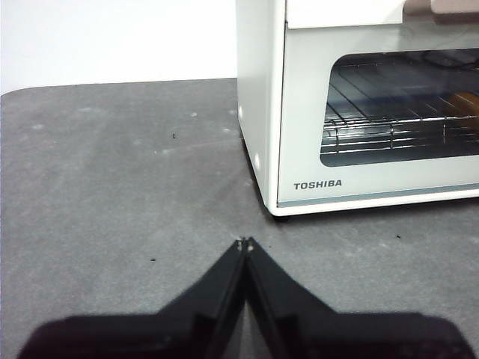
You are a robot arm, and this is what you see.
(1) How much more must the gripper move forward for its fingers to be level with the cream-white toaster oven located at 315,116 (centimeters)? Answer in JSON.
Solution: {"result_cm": 14.0}
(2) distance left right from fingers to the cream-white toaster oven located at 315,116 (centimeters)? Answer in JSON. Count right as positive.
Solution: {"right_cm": 4.9}
